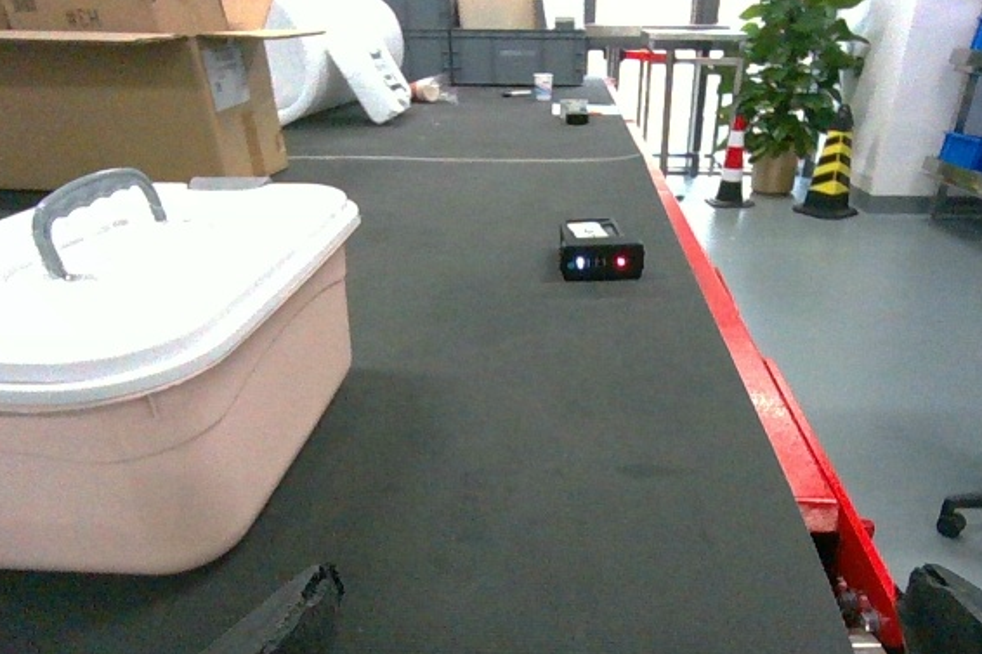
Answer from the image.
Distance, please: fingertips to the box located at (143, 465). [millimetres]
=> 317mm
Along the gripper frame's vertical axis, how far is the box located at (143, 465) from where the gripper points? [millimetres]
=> 115mm down
